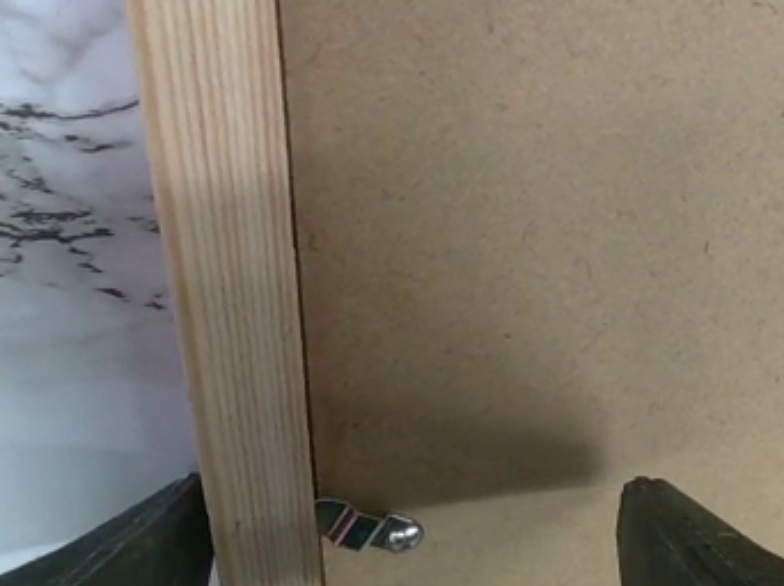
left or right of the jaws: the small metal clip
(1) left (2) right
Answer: (1)
